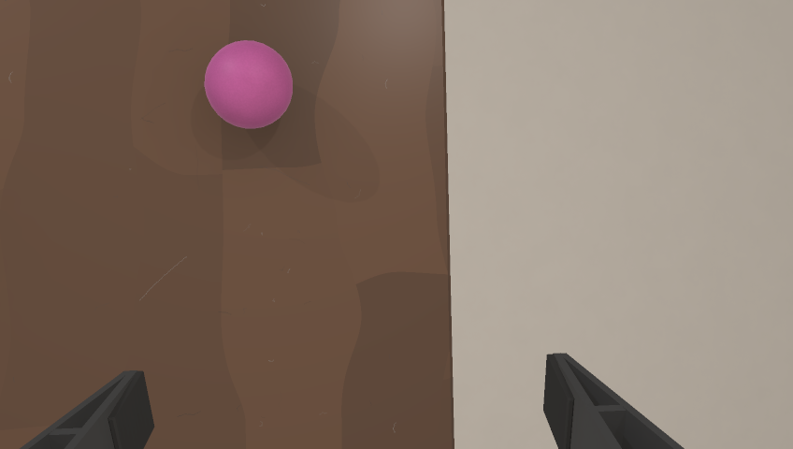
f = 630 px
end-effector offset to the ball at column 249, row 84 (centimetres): 4.8 left, 4.8 up and 15.5 forward
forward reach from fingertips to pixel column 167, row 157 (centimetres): 17.6
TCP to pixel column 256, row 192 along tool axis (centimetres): 17.6
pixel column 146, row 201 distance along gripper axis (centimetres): 16.7
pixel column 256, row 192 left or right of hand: left
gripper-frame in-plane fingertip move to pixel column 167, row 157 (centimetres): 9.4 left and 1.0 up
